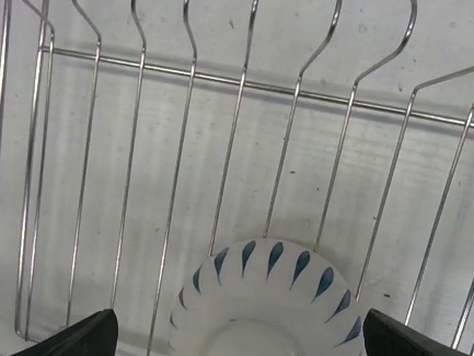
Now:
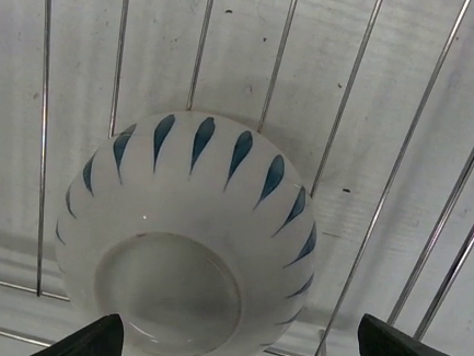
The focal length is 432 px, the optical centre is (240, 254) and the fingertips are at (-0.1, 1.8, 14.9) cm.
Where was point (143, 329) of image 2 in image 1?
out of view
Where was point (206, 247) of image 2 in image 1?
[278, 329]
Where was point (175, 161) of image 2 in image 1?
[257, 270]
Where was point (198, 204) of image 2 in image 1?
[272, 299]
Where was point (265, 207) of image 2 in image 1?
[319, 302]
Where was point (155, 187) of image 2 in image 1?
[243, 287]
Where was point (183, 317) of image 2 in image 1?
out of view
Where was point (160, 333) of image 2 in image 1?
out of view
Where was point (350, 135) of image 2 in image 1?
[386, 253]
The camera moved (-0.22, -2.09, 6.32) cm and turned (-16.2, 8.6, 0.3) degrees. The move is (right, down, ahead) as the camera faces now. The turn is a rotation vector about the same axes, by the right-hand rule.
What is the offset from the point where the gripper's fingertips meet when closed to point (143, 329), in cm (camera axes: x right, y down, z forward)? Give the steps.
In image 1: out of view, so can't triangulate
Depth by eye ≈ 16.0 cm
Right of the camera = (x − centre x) × depth / focal length = (143 − 240) × 16.0 / 432 = -3.6 cm
Down from the camera = (y − centre y) × depth / focal length = (329 − 254) × 16.0 / 432 = 2.8 cm
Offset = (right, down, depth) − fingertips = (-3.6, 2.8, 16.0) − (-0.1, 1.8, 14.9) = (-3.5, 1.0, 1.1) cm
Between the fingers? maybe
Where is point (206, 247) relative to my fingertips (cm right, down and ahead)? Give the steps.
In image 1: (278, 329)
Lens distortion: small
Corrected for the turn = (278, 329) rotated by (16.2, -8.6, -0.3) degrees = (213, 206)
Shift in y = 206 − 247 = -41 px
Pixels from centre = 206 − 254 = -48 px
Depth = (focal length × move down − pixels from centre × move ahead) / shift = (432 × (-2.09) − (-48) × 6.32) / (-41) = (-902.88 − (-303.36)) / (-41) = -599.52 / (-41) = 14.6 cm
Right of the camera = (x − centre x) × depth / focal length = (206 − 240) × 14.6 / 432 = -1.1 cm
Down from the camera = (y − centre y) × depth / focal length = (247 − 254) × 14.6 / 432 = -0.2 cm
Offset = (right, down, depth) − fingertips = (-1.1, -0.2, 14.6) − (-0.1, 1.8, 14.9) = (-1.0, -2.0, -0.3) cm
Between the fingers? maybe
